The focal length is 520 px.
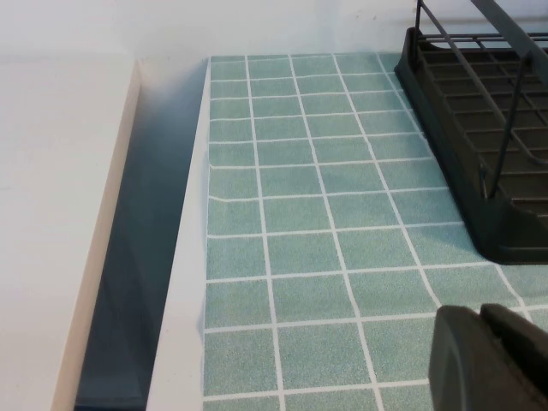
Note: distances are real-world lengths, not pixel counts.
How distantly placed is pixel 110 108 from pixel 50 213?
15.8 cm

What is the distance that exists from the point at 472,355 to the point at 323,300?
24.4cm

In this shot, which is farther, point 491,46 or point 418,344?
point 491,46

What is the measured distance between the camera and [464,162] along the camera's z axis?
1.283ft

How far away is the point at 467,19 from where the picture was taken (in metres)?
0.558

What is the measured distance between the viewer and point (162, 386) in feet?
0.940

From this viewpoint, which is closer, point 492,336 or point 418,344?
point 492,336

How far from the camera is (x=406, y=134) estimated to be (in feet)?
1.562

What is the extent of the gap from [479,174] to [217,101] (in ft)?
0.861

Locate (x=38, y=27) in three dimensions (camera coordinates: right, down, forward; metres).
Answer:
(-0.248, -0.192, 0.551)

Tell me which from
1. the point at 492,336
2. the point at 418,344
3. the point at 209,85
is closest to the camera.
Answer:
the point at 492,336

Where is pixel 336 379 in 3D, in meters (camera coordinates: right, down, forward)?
(0.033, 0.093, 0.289)

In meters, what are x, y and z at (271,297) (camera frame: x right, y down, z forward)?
(-0.003, 0.056, 0.332)

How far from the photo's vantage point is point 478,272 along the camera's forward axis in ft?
1.147

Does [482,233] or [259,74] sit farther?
[259,74]

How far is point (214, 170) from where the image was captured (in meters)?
0.433

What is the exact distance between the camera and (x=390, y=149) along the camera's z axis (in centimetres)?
45.9

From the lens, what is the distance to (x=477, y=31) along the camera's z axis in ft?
1.853

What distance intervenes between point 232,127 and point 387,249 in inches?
7.76

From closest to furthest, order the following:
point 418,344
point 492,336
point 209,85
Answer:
point 492,336 → point 418,344 → point 209,85

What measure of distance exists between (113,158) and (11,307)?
16.6cm

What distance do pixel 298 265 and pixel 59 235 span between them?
17.1cm

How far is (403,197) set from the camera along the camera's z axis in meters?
0.409
